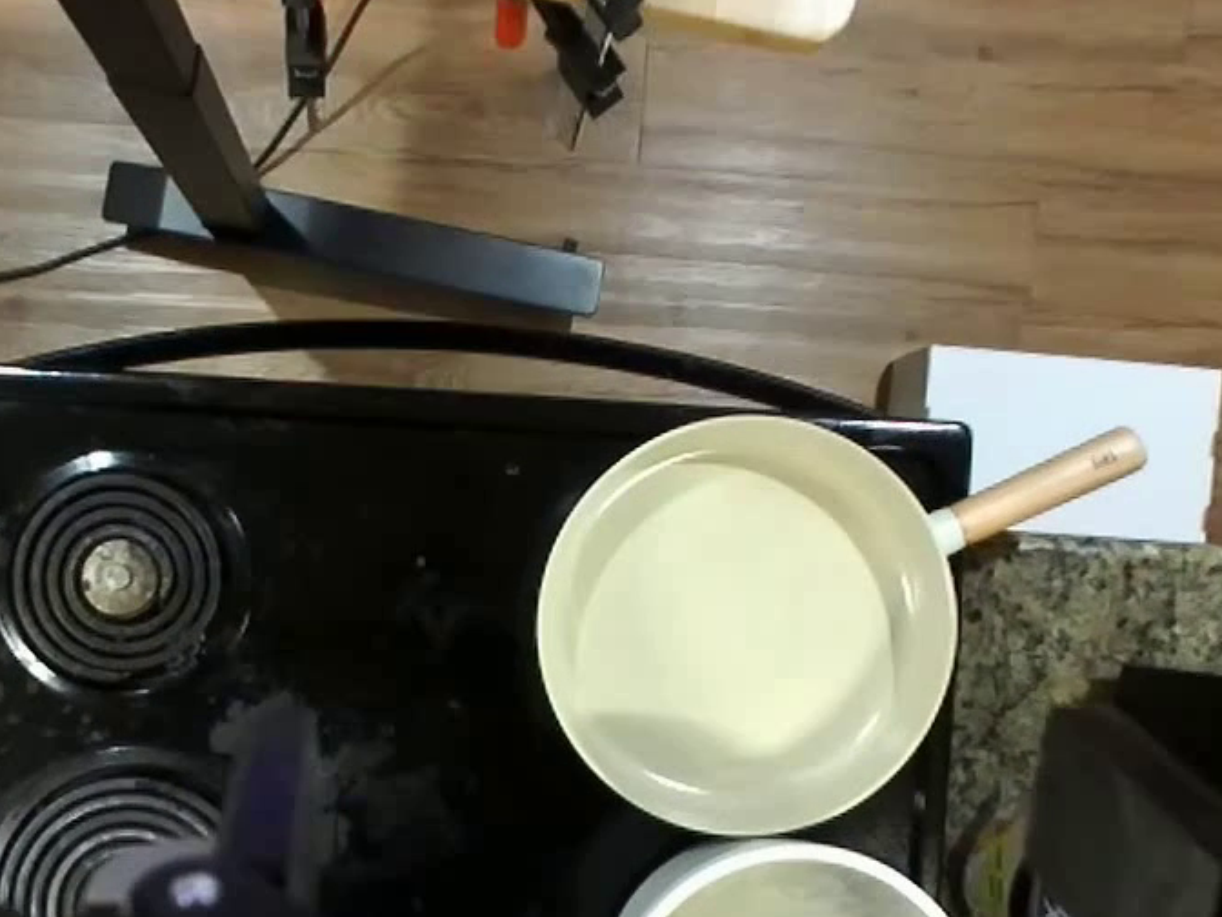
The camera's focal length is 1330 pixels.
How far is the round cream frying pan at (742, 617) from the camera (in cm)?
92.2
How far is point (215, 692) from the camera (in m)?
0.968
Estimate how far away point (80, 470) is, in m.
0.950
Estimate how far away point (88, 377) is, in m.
0.950
